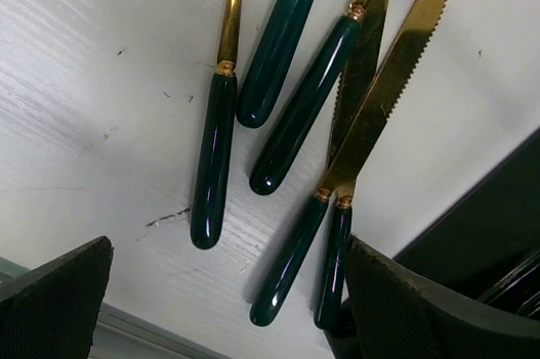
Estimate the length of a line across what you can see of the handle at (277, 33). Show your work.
True span ~ 1.3 cm
Endpoints: (265, 28), (297, 41)
Apparent span = sqrt((297 - 265)**2 + (41 - 28)**2) = 35 px
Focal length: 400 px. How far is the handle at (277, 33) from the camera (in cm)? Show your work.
Depth = focal length * true span / apparent span = 400 * 1.3 / 35 = 14.9 cm
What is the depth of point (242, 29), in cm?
15.7
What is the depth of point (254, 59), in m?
0.158
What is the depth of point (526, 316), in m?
0.173
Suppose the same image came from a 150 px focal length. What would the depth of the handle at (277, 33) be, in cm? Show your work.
Depth = focal length * true span / apparent span = 150 * 1.3 / 35 = 5.6 cm
